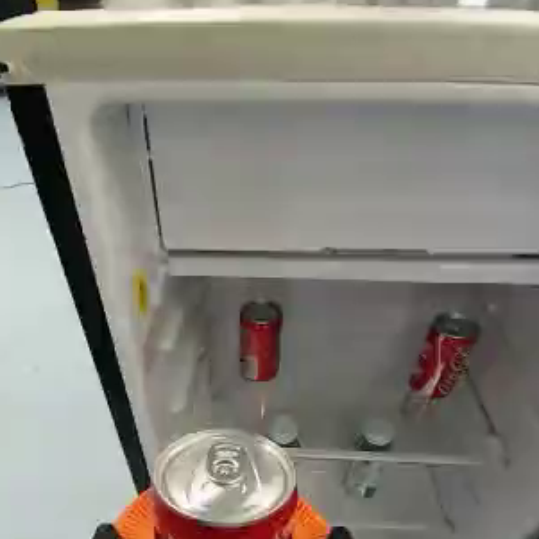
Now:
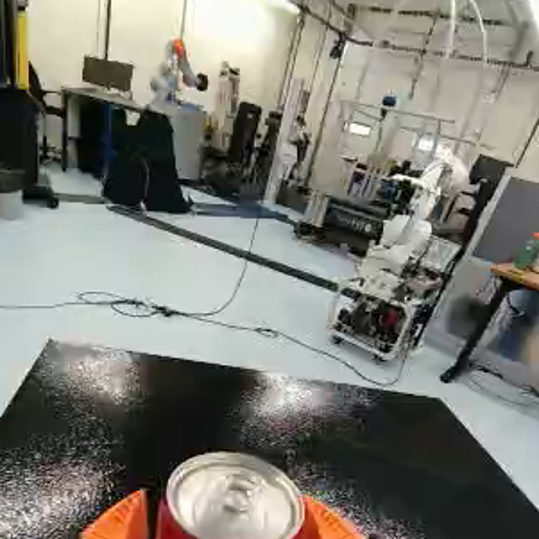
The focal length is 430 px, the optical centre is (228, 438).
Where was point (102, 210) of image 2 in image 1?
hidden
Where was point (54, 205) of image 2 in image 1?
hidden
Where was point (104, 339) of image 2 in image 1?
hidden
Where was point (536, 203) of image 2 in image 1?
out of view
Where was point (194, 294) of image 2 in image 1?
hidden
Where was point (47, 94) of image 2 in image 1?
out of view
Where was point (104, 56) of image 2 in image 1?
out of view
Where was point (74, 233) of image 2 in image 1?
hidden
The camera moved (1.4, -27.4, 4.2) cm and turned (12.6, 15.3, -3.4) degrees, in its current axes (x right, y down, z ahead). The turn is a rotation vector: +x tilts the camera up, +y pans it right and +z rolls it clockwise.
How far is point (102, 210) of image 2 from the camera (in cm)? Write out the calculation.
Match in image 1: hidden, so can't triangulate
Estimated depth ≈ 464.4 cm
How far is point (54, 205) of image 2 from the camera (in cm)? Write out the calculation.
Match in image 1: hidden, so can't triangulate
Estimated depth ≈ 420.7 cm
